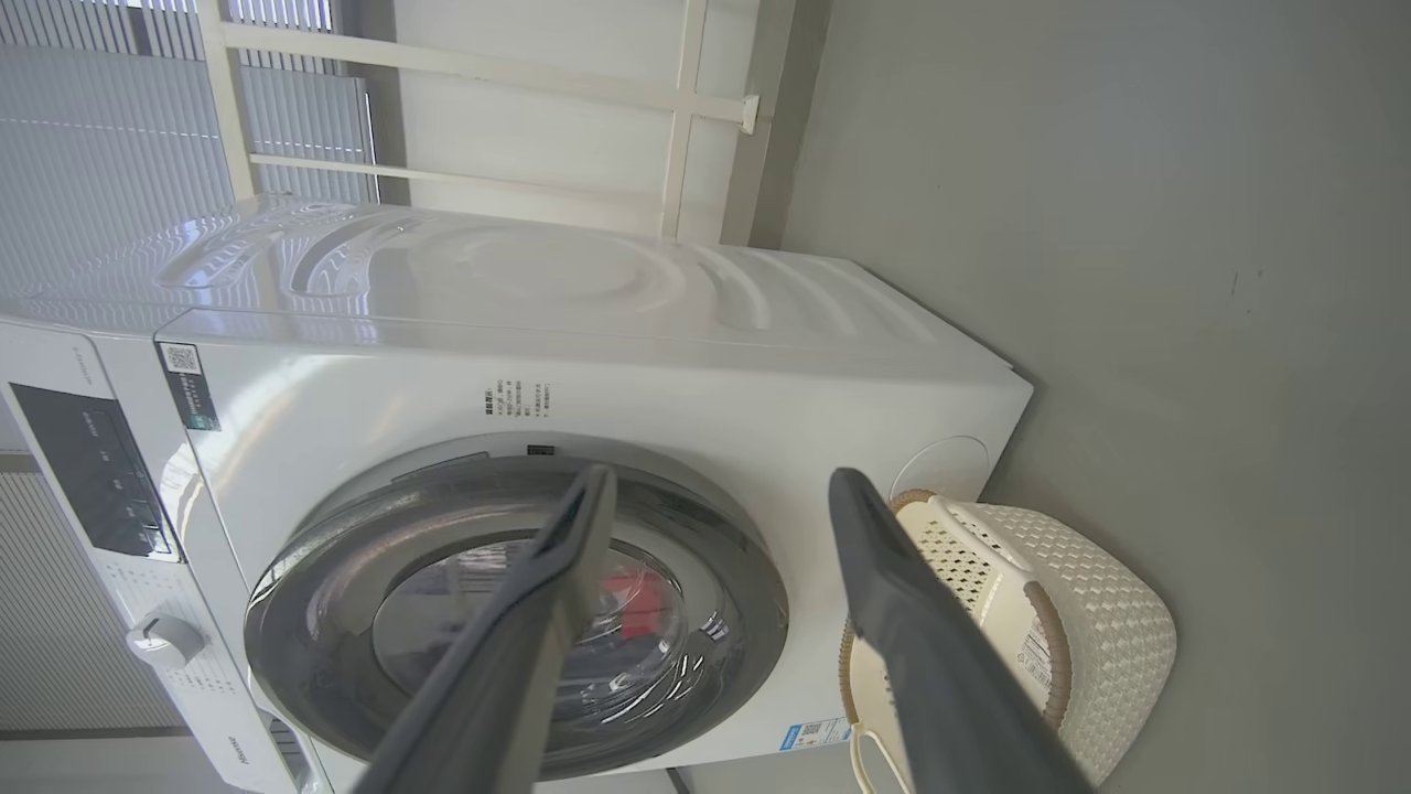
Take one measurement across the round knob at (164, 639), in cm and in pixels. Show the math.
Actual size ≈ 5.3 cm
Endpoints: (144, 619), (188, 663)
Size in pixels = √((188 − 144)² + (663 − 619)²) = 62 px
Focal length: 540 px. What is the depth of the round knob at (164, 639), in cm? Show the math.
Distance from the camera = focal length × actual size ÷ size in pixels = 540 × 5.3 ÷ 62 = 46.2 cm
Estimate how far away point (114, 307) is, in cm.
33.4
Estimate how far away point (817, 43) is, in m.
0.818
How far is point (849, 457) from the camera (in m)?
0.458
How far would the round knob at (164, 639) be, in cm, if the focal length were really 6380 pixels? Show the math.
Distance from the camera = focal length × actual size ÷ size in pixels = 6380 × 5.3 ÷ 62 = 545.4 cm
